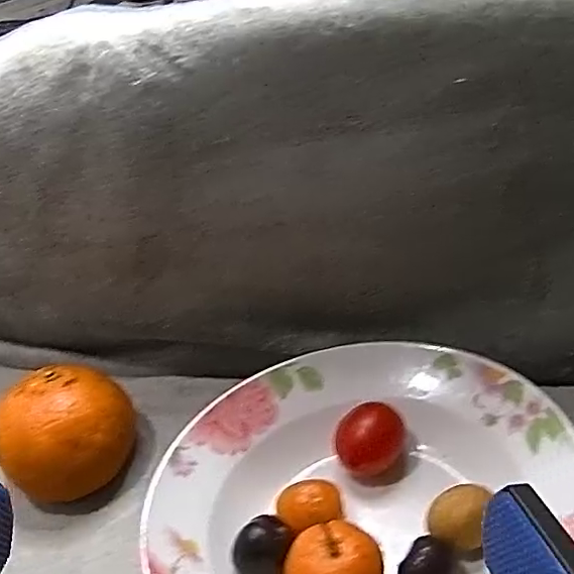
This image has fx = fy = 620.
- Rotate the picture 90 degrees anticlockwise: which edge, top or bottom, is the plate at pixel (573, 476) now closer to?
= top
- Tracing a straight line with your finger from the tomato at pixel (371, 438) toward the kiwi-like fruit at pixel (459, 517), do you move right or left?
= right
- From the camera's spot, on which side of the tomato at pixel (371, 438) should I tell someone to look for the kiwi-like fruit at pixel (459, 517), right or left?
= right
